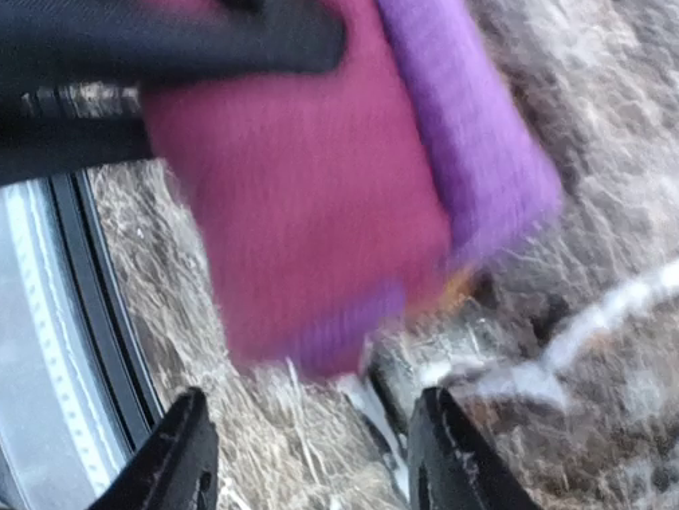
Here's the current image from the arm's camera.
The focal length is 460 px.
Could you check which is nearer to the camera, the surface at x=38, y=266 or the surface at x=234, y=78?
surface at x=234, y=78
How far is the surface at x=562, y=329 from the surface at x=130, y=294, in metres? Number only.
0.145
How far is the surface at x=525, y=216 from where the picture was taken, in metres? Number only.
0.067
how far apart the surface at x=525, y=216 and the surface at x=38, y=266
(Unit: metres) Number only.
0.245
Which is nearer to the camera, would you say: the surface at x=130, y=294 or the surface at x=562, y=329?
surface at x=562, y=329
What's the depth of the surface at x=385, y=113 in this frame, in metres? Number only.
0.067
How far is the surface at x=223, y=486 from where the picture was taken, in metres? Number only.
0.143
